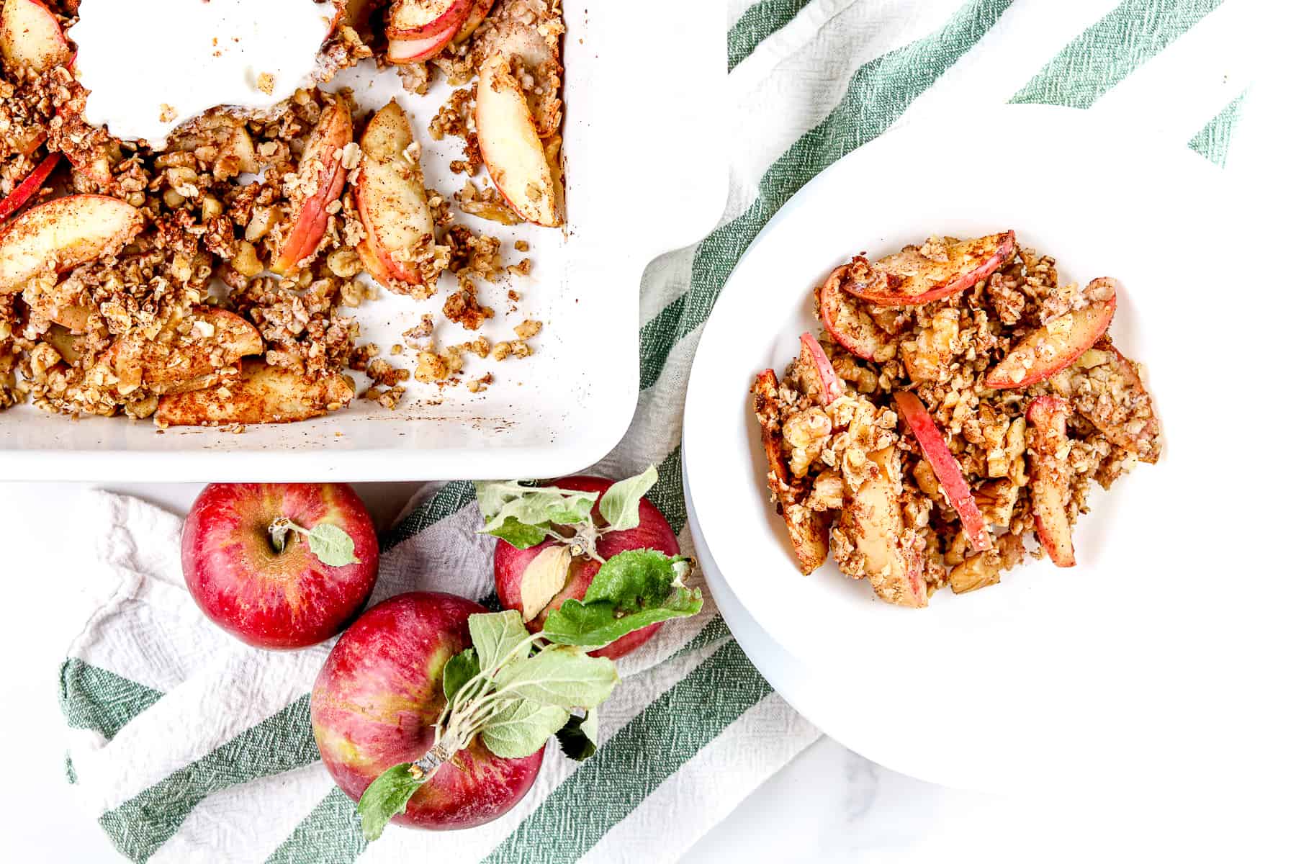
How wide is the apple crisp seen at <950, 417>, so I know how far to open the claw?
1) 18.8 cm 2) 12.2 cm 3) 8.0 cm
2
What's the actual width across the red apple seen at <407, 709>?
1) 13.6 cm 2) 7.6 cm
2
How long would the apple slice with red edge seen at <785, 483> be if I held it up to a ruler?
1) 13.5 cm 2) 6.3 cm 3) 29.1 cm
2
